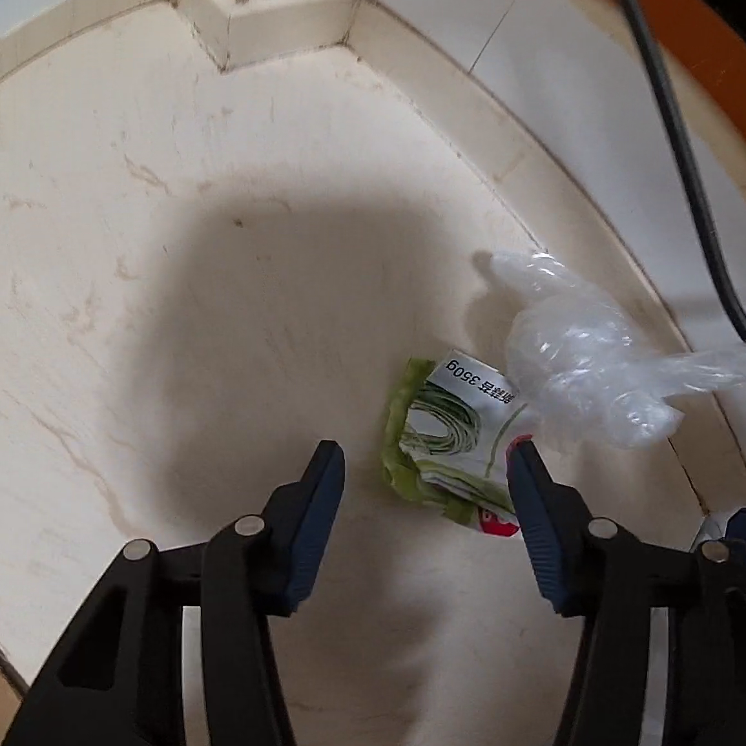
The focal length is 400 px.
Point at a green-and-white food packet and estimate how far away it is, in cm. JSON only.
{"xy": [456, 422], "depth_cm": 13.1}
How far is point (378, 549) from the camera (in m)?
0.118
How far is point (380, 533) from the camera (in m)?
0.120
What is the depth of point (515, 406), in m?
0.136
